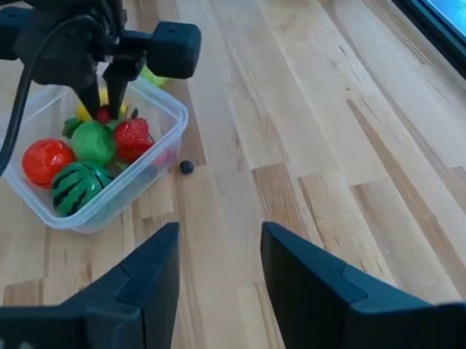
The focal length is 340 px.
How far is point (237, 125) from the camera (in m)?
0.411
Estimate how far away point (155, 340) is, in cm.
6.9
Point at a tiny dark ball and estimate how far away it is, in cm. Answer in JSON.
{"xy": [187, 167], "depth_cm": 37.9}
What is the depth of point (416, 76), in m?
0.423
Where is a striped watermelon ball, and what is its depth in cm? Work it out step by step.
Position in the image: (83, 178)
Edge pixels: (53, 204), (99, 165)
Apparent size = √((99 − 53)² + (204 − 165)²) = 60 px
Physical size ≈ 5.8 cm
Distance = focal length × physical size ÷ apparent size = 340 × 5.8 ÷ 60 = 32.9 cm
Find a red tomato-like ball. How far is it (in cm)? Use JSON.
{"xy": [48, 155], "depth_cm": 35.1}
